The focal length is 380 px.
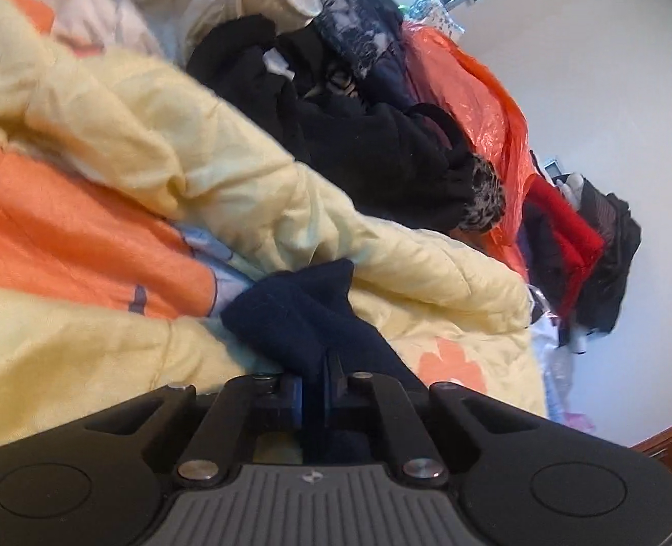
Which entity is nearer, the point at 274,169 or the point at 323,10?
the point at 274,169

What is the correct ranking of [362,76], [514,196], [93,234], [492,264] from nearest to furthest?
[93,234], [492,264], [362,76], [514,196]

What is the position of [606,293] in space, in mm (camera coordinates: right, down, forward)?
(1304, 106, 1500)

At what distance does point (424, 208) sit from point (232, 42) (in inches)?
7.14

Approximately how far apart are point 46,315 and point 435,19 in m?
1.92

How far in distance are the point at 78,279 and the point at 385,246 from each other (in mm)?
153

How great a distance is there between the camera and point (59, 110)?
93 mm

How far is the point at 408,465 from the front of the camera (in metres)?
0.06

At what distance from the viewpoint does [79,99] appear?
0.321ft

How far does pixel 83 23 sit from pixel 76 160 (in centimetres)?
9.2

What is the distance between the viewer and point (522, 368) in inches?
16.44

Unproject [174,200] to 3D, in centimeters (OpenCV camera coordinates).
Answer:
(-6.3, -2.8, 13.8)

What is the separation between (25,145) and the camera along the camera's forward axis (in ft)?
0.31

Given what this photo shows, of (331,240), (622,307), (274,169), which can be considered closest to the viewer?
(274,169)

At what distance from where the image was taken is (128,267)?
12.3 centimetres

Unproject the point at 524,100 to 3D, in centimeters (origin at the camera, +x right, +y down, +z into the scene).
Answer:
(120.8, -107.3, 203.7)

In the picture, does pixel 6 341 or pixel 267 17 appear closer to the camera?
pixel 6 341

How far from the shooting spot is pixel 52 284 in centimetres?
9.9

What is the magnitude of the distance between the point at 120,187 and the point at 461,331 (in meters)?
0.27

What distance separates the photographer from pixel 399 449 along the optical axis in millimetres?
65

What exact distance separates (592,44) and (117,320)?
284.0 centimetres

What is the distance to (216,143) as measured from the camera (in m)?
0.14

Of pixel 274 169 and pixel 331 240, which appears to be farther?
pixel 331 240
